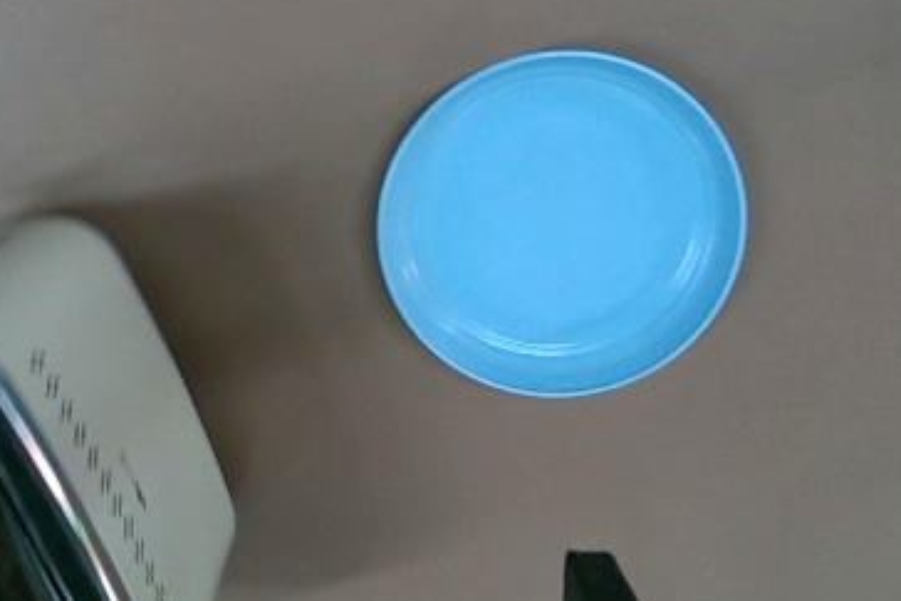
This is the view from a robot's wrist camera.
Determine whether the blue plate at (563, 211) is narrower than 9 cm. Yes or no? no
